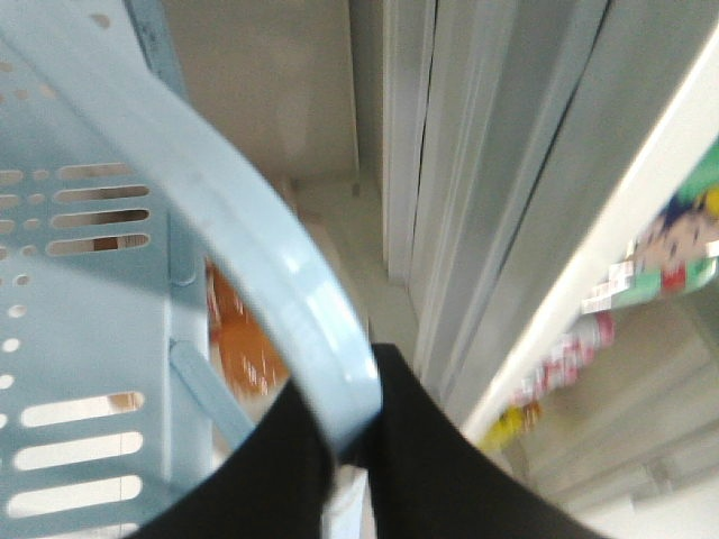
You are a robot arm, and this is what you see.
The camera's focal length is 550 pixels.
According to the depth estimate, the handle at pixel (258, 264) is 0.079 meters from the camera.
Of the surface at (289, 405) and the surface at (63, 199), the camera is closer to the surface at (289, 405).
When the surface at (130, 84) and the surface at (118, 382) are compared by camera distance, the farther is the surface at (118, 382).
